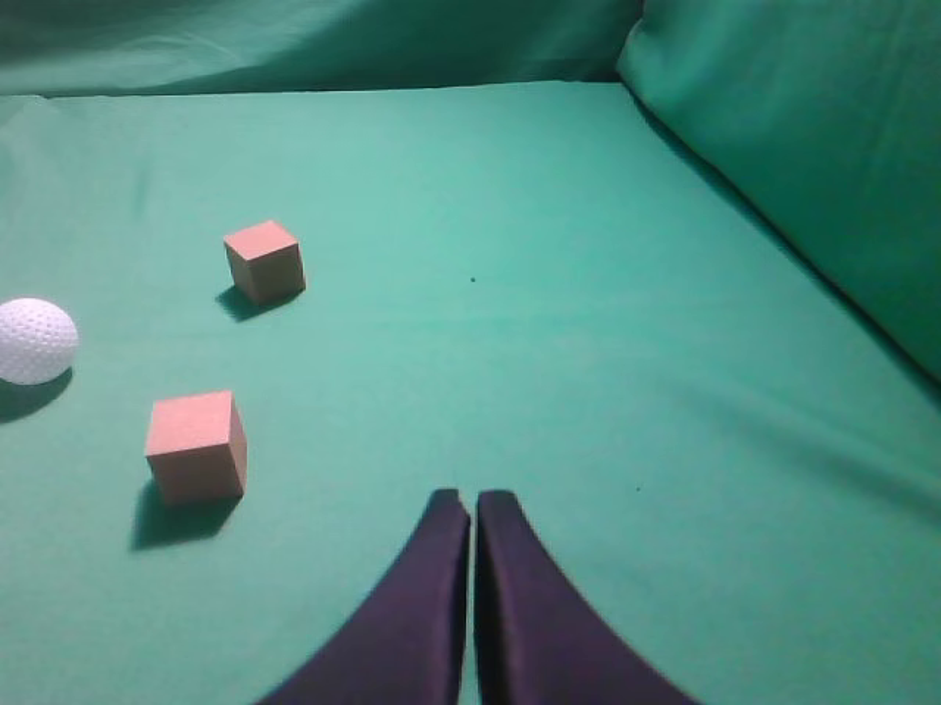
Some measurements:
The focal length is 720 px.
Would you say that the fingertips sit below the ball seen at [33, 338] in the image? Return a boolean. true
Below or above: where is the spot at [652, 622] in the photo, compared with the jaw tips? below
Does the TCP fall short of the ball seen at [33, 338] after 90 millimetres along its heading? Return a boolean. true
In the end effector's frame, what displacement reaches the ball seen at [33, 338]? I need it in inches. 7.4 inches to the left, 2.5 inches down, 7.6 inches forward
